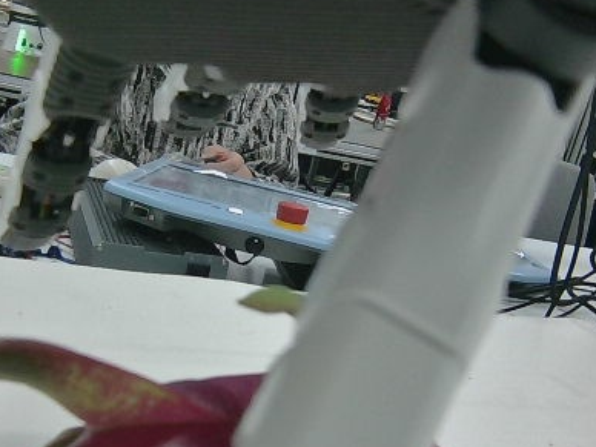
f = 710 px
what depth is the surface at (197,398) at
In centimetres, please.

Approx. 13.7 centimetres

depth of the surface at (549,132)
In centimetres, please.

Approx. 7.0 centimetres

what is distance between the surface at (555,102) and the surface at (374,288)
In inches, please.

Approx. 1.0 inches

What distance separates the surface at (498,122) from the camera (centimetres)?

Approx. 6.8 centimetres

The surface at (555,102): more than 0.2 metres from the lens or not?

No

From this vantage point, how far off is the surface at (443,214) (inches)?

Approx. 2.6 inches

